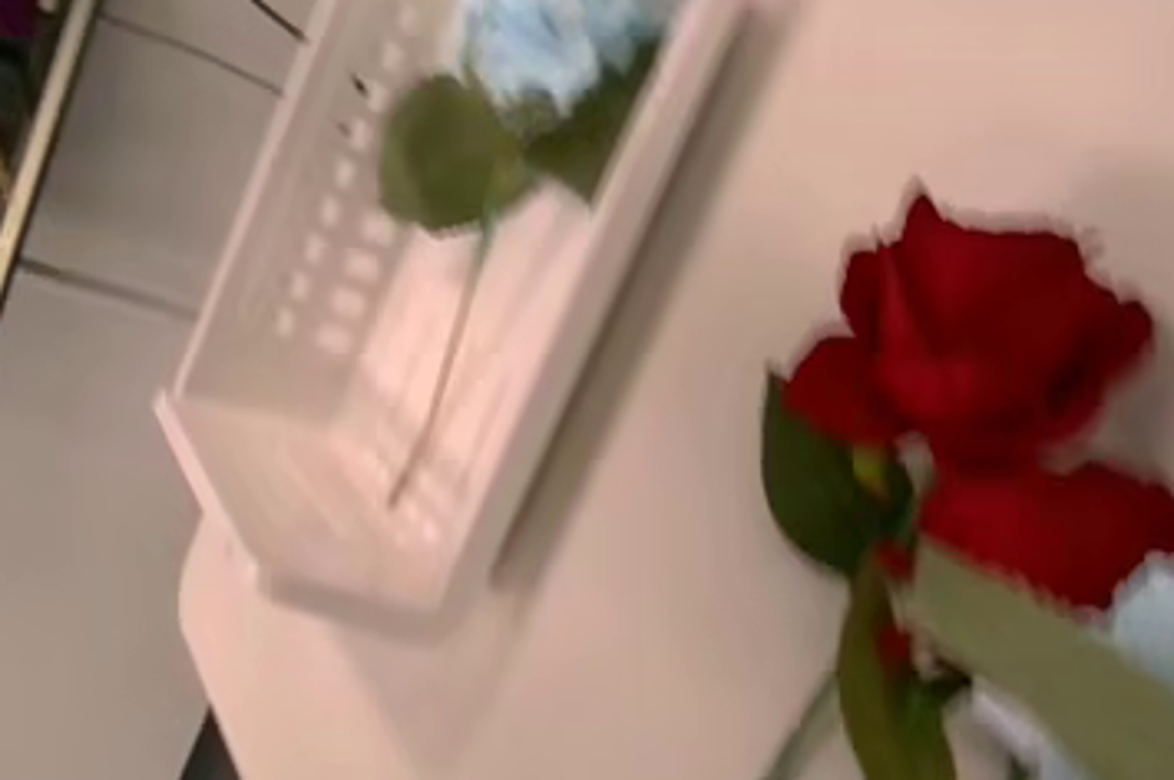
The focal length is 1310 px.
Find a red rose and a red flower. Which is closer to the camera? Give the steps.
Red rose: pixel (967, 342), depth ≈ 35.0 cm
Red flower: pixel (1089, 533), depth ≈ 31.7 cm
Compare the depths: 31.7 < 35.0
Closer to the camera: red flower
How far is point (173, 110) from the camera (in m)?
2.276
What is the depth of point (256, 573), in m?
0.601
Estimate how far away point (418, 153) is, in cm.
69.5
